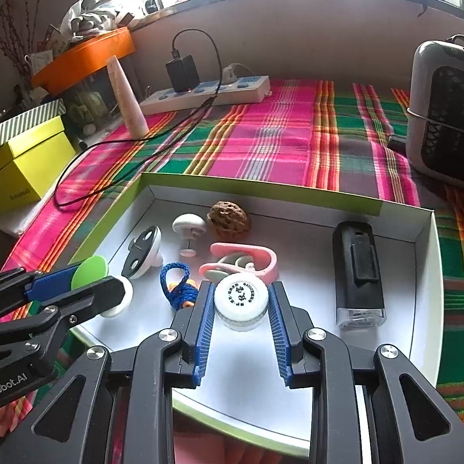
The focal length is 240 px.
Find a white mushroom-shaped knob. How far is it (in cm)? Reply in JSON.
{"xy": [189, 225], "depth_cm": 17.1}
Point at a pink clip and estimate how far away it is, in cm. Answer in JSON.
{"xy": [235, 257], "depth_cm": 15.5}
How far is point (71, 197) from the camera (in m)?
0.292
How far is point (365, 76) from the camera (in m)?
0.372
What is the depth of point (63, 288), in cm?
13.0
